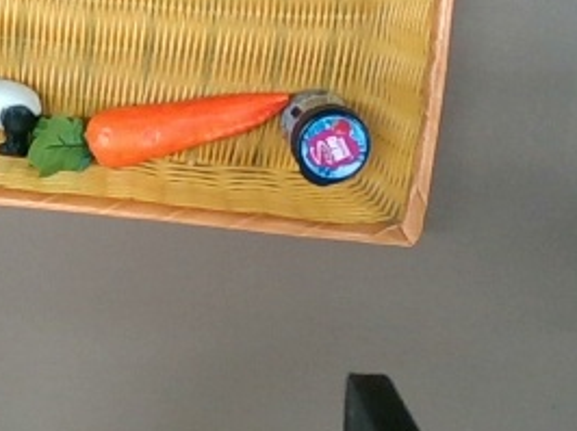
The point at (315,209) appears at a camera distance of 59 centimeters.
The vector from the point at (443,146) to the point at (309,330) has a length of 17 centimeters.
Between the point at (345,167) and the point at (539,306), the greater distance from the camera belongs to the point at (539,306).
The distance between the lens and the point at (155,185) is 58 centimeters.
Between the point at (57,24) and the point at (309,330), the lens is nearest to the point at (57,24).
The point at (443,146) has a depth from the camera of 63 centimeters.
